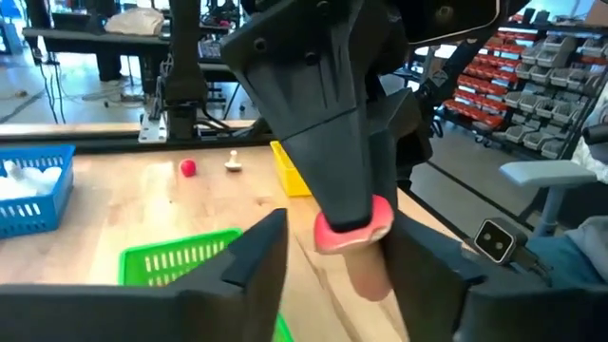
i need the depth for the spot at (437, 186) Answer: 241 cm
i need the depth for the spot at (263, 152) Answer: 64 cm
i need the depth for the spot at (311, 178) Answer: 10 cm
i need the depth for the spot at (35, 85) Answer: 347 cm
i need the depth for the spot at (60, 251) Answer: 35 cm
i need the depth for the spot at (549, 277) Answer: 35 cm
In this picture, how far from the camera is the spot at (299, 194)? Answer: 50 cm
